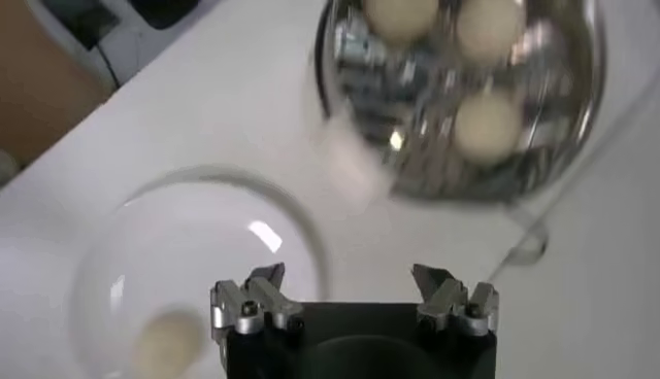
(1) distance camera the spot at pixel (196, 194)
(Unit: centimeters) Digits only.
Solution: 44.9
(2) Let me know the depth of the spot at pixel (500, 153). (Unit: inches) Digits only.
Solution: 14.6
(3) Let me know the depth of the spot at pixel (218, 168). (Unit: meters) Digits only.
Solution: 0.466
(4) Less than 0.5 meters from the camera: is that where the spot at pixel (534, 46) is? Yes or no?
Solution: yes
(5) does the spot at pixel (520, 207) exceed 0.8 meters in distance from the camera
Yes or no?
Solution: no
